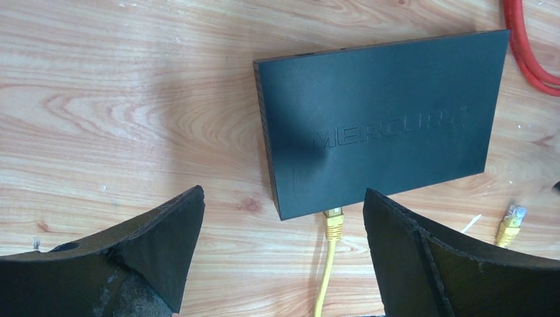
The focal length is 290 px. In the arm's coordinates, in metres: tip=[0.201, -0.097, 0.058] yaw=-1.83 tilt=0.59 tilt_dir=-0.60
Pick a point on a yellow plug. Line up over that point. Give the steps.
Yellow plug: at (510, 224)
Going straight down, the gripper lands at: (273, 175)
Gap right in the picture ≈ 0.232 m
Gap up in the picture ≈ -0.075 m
Picture right, in the arm's axes = (cos(yaw), sin(yaw)) = (cos(-1.83), sin(-1.83)) = (-0.256, -0.967)
Picture up, in the arm's axes = (-sin(yaw), cos(yaw)) = (0.967, -0.256)
Move = gap right × picture right + gap up × picture up = 0.232 × (-0.256, -0.967) + (-0.075) × (0.967, -0.256) = (-0.132, -0.205) m
Goal = tip + move = (0.201, -0.097) + (-0.132, -0.205) = (0.069, -0.302) m
Length of the move = √((-0.132)² + (-0.205)²) = 0.244 m
Lined up before moving (within 0.02 m)? 0.244 ≥ 0.02, so no
